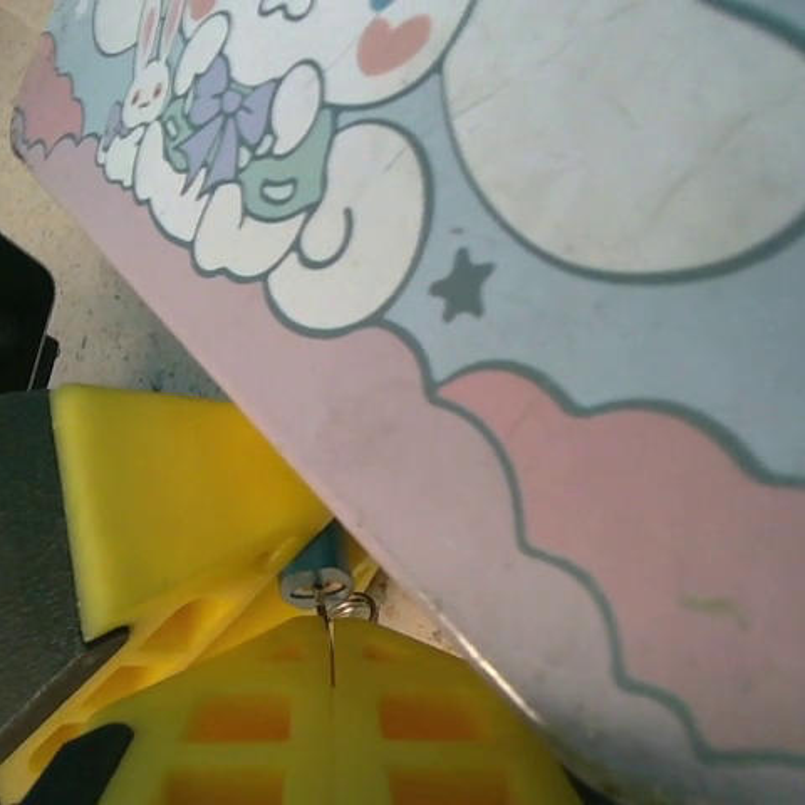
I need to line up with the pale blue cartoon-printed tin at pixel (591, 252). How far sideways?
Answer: 18 millimetres to the right
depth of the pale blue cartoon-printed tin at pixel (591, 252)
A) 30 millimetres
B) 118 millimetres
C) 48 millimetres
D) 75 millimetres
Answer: C
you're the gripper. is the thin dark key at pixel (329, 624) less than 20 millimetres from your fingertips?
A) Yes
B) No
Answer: A
